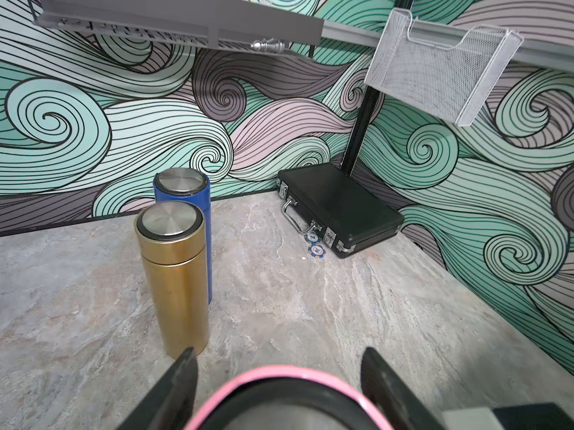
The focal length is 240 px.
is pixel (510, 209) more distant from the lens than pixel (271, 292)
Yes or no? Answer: Yes.
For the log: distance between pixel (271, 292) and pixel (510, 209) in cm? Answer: 53.9
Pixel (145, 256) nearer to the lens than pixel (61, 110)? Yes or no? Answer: Yes.
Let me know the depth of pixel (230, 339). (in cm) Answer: 37.6
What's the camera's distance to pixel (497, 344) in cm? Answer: 46.5
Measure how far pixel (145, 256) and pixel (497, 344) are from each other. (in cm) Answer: 61.6
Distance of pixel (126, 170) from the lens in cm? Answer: 53.4
